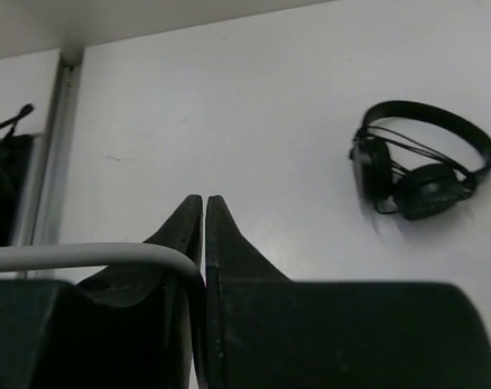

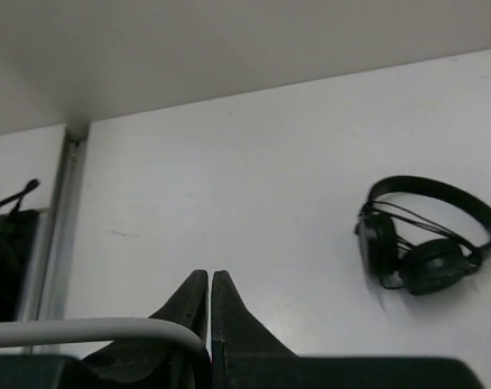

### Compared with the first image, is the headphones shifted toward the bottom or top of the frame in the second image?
bottom

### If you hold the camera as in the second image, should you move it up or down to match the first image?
down

